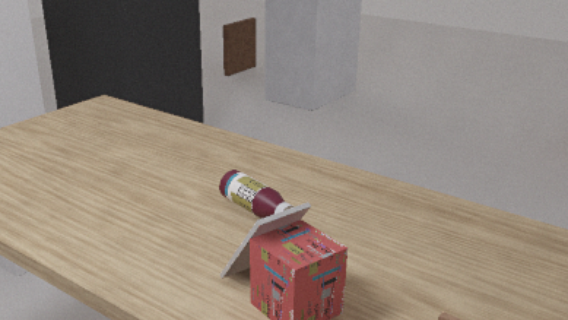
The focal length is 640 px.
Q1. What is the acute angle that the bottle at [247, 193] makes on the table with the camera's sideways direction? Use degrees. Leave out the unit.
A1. 48

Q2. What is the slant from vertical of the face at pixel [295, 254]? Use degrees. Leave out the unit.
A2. 90

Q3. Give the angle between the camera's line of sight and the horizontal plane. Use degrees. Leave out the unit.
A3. 24

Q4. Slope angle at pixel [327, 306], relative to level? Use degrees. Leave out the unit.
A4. 90

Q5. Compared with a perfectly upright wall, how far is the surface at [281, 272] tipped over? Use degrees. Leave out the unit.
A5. 1

